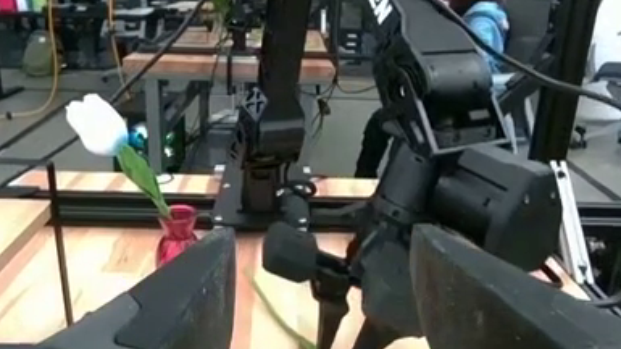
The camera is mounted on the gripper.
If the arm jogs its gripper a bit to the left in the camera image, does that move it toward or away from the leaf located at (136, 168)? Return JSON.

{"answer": "toward"}

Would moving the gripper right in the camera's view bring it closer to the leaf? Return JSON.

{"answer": "no"}

